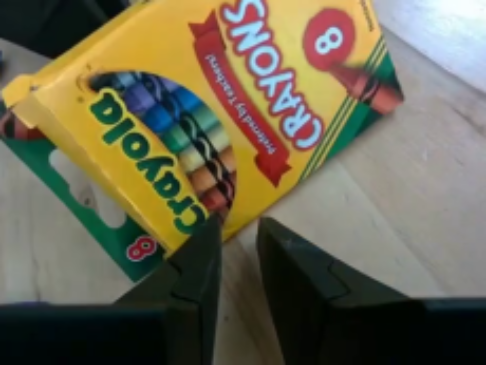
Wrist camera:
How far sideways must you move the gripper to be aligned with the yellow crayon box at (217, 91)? The left/right displacement of the yellow crayon box at (217, 91) relative to the tool tip is 10 millimetres to the left.
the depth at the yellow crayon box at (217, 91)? The estimated depth of the yellow crayon box at (217, 91) from the camera is 93 millimetres.
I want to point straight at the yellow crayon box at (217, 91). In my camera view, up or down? In the wrist camera image, pointing straight at the yellow crayon box at (217, 91) requires the gripper to move up.
